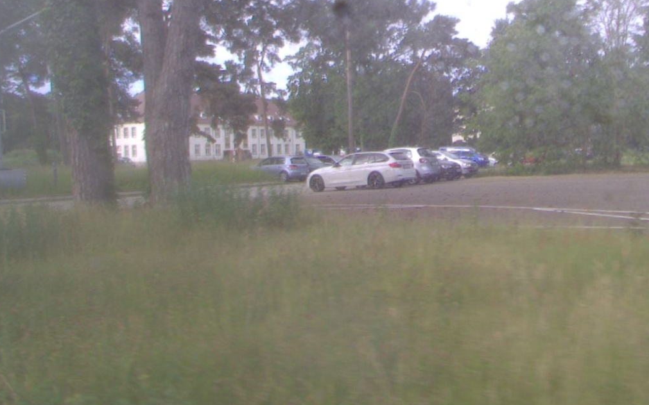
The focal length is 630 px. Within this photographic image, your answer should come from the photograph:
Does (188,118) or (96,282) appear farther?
(188,118)

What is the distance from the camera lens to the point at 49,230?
32.6 feet

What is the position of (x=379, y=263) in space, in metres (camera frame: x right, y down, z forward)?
(0.57, 0.58, 6.37)

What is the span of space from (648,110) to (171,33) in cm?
2091

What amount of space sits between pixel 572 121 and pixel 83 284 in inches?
1036

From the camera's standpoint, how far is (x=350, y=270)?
19.7 feet

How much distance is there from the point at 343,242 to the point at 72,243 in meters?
4.14

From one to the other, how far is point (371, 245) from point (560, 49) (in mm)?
24040

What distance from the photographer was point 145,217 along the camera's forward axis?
10040 mm

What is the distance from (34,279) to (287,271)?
102 inches

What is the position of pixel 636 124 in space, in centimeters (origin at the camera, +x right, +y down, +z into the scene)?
(1530, -365, 2907)

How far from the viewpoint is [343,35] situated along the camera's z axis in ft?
53.4

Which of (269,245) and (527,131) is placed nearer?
(269,245)

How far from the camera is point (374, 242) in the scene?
6.92 metres

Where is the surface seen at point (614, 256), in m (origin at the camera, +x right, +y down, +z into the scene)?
(2.60, 0.48, 5.40)

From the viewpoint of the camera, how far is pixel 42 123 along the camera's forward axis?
7612cm

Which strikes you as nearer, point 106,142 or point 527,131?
point 106,142

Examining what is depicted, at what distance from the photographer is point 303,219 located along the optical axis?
31.6ft

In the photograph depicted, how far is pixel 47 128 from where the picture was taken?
8039cm

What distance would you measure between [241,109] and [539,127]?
2175cm

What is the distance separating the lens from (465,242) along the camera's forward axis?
7281 millimetres

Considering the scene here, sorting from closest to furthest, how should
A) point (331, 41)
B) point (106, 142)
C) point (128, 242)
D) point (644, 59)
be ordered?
1. point (128, 242)
2. point (106, 142)
3. point (331, 41)
4. point (644, 59)

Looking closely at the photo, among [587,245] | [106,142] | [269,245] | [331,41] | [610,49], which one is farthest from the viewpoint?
[610,49]
